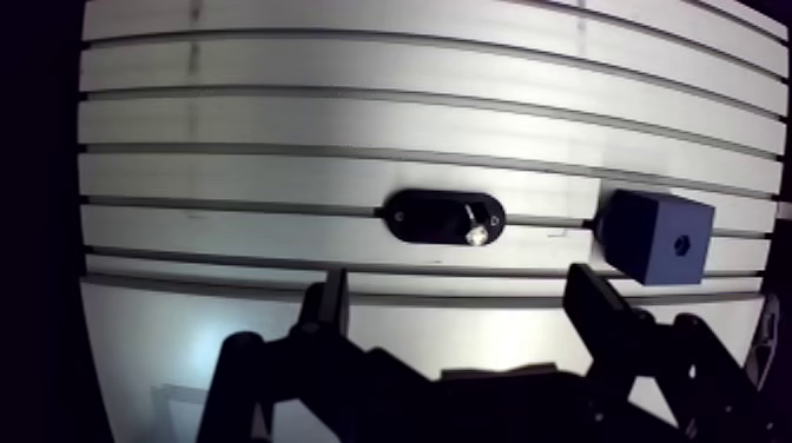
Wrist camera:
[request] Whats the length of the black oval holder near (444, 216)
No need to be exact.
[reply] 114 millimetres.
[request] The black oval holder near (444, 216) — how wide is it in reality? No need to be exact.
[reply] 44 millimetres.
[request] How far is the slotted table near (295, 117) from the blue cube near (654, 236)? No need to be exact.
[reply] 320 millimetres.
